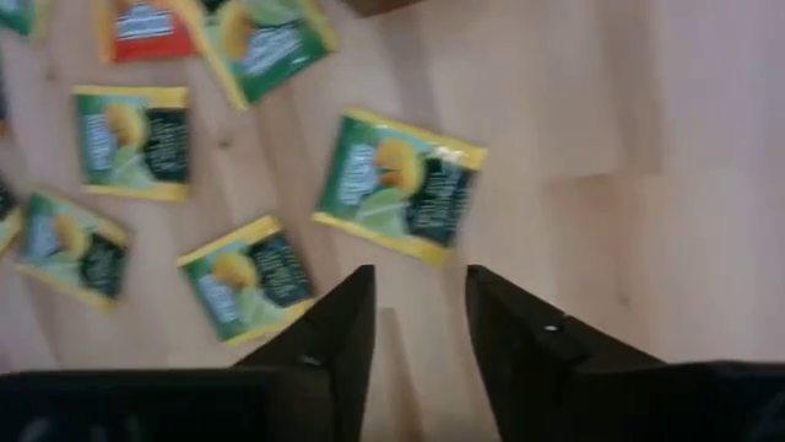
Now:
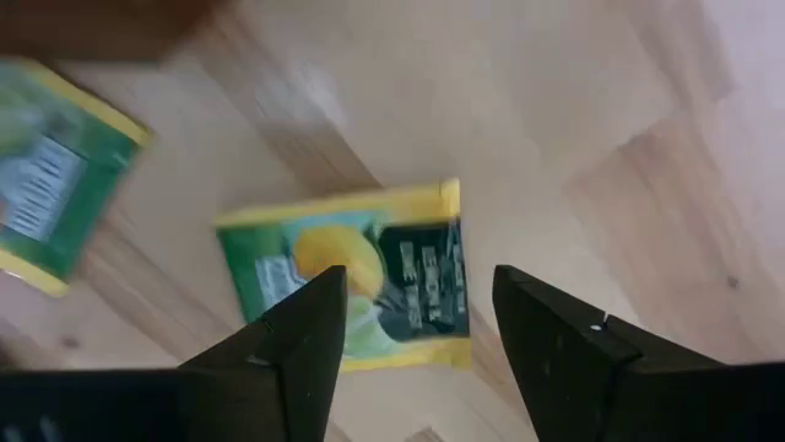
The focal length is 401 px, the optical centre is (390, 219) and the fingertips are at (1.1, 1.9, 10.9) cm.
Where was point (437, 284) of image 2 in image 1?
[446, 204]
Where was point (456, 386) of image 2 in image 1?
[430, 283]
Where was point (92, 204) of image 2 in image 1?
[287, 70]
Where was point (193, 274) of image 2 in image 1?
[316, 134]
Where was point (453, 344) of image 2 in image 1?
[436, 250]
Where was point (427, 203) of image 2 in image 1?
[460, 155]
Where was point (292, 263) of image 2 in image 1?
[375, 153]
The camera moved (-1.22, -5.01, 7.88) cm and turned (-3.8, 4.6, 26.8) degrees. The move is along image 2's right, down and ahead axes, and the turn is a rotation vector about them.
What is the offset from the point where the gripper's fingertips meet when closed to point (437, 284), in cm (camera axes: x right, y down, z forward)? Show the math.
Same point in image 1: (446, 204)
Lens distortion: small
Without the rotation = (446, 204) rotated by (3.8, -4.6, -26.8) degrees = (396, 162)
Disparity in y = 162 - 284 = -122 px
Pixels from centre = 162 - 219 = -57 px
Depth = (focal length * move down - pixels from centre * move ahead) / disparity = (401 * (-5.01) - (-57) * 7.88) / (-122) = (-2009.01 - (-449.16)) / (-122) = -1559.85 / (-122) = 12.8 cm
Right of the camera = (x - centre x) * depth / focal length = (437 - 390) * 12.8 / 401 = 1.5 cm
Down from the camera = (y - centre y) * depth / focal length = (284 - 219) * 12.8 / 401 = 2.1 cm
Offset = (right, down, depth) - fingertips = (1.5, 2.1, 12.8) - (1.1, 1.9, 10.9) = (0.4, 0.2, 1.9) cm
Between the fingers? no
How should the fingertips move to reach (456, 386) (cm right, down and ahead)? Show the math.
Same point in image 1: (430, 283)
Lens distortion: small
Without the rotation = (430, 283) rotated by (3.8, -4.6, -26.8) degrees = (417, 239)
Disparity in y = 239 - 386 = -147 px
Pixels from centre = 239 - 219 = 20 px
Depth = (focal length * move down - pixels from centre * move ahead) / disparity = (401 * (-5.01) - 20 * 7.88) / (-147) = (-2009.01 - 157.6) / (-147) = -2166.61 / (-147) = 14.7 cm
Right of the camera = (x - centre x) * depth / focal length = (456 - 390) * 14.7 / 401 = 2.4 cm
Down from the camera = (y - centre y) * depth / focal length = (386 - 219) * 14.7 / 401 = 6.1 cm
Offset = (right, down, depth) - fingertips = (2.4, 6.1, 14.7) - (1.1, 1.9, 10.9) = (1.3, 4.2, 3.8) cm
Between the fingers? no
